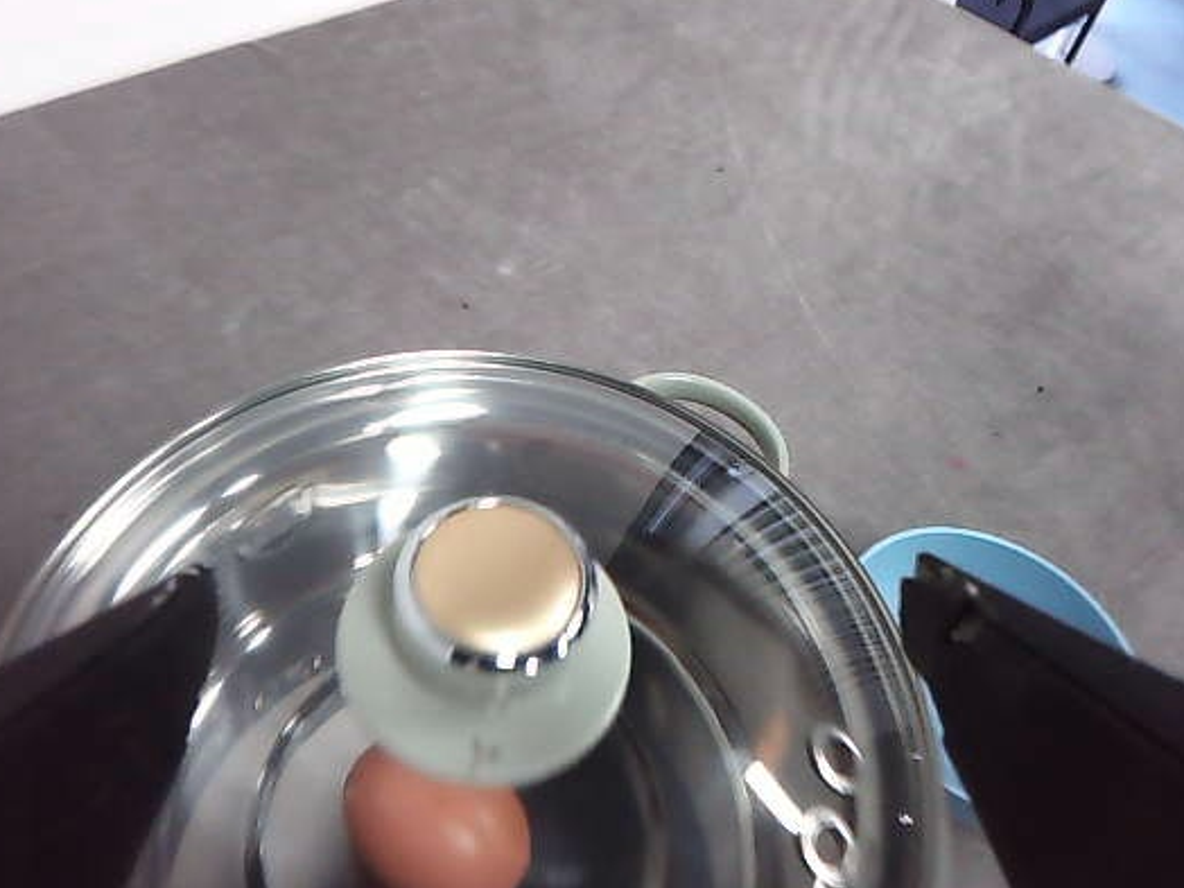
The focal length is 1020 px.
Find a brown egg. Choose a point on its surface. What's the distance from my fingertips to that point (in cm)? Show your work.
Where the fingertips would meet: pixel (562, 592), depth ≈ 13.3 cm
Brown egg: pixel (448, 846), depth ≈ 29.6 cm
Forward = object depth − fingertip depth = 29.6 − 13.3 = 16.3 cm
Right of the fingertips ≈ -3.3 cm
Down from the fingertips ≈ 10.6 cm
Total distance = √(forward² + right² + down²) = √(16.3² + (-3.3)² + 10.6²) = 19.7 cm
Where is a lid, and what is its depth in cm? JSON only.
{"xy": [760, 778], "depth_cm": 32.2}
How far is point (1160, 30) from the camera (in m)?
2.837
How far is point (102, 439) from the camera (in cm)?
48.0
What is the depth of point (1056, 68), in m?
0.862
